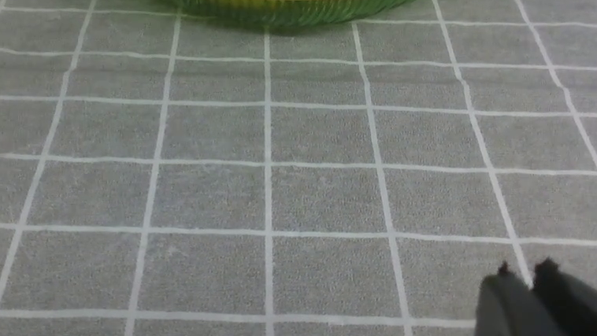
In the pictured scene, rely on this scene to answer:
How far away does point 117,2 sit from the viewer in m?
0.389

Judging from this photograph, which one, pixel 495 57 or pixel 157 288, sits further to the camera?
pixel 495 57

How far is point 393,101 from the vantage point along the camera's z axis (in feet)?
1.122

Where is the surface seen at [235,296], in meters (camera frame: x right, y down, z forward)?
(-0.022, 0.046, 0.256)

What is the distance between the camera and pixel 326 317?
253 millimetres

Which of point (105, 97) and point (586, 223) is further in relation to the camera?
point (105, 97)

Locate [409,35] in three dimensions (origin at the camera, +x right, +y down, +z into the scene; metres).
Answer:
(0.059, -0.071, 0.385)

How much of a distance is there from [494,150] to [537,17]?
12.1 cm

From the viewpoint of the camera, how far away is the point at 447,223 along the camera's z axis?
0.288 meters

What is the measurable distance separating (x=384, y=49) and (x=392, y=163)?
8.7 cm

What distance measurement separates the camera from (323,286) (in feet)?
0.861

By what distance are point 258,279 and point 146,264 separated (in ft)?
0.138

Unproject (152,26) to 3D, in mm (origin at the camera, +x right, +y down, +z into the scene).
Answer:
(-78, -76, 374)

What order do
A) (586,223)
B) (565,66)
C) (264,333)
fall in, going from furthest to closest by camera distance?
1. (565,66)
2. (586,223)
3. (264,333)

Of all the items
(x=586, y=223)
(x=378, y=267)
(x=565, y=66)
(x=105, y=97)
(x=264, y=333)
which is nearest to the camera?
(x=264, y=333)

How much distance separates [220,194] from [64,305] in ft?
0.251

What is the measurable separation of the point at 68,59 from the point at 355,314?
196mm

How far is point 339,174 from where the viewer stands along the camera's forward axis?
0.305m

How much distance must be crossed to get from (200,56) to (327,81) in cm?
6.6

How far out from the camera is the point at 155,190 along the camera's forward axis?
29.0 centimetres

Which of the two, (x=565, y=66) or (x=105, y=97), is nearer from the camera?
(x=105, y=97)

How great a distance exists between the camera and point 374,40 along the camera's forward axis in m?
0.381

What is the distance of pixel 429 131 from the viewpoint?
329 millimetres
